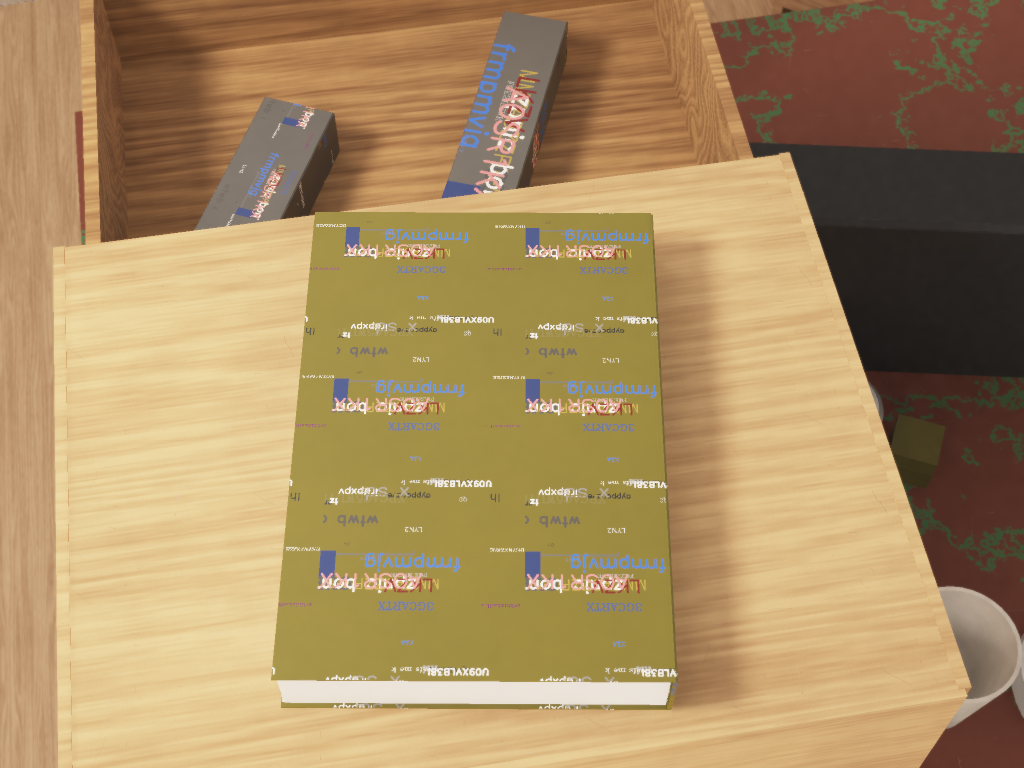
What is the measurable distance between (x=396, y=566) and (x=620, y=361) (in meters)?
0.15

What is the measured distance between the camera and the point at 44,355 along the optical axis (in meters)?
2.38

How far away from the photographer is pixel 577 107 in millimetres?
1008

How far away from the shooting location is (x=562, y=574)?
26.48 inches

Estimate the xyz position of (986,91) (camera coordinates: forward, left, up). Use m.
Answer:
(1.486, -0.453, 0.280)

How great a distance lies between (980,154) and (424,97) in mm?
641

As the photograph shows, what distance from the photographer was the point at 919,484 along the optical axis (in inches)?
49.35

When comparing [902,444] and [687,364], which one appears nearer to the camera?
[687,364]

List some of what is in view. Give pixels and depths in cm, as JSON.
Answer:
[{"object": "box", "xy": [510, 107], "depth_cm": 96.0}, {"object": "book", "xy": [478, 468], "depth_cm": 70.1}]

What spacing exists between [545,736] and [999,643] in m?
0.56

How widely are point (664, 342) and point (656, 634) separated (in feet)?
0.57

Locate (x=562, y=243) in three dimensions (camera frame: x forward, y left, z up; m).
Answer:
(0.769, -0.025, 0.069)

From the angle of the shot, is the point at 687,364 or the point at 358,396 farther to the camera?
the point at 687,364

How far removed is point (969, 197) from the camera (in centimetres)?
140.1

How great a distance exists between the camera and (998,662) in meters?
1.11

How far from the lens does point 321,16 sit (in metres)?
1.02

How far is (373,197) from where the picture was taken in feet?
3.18
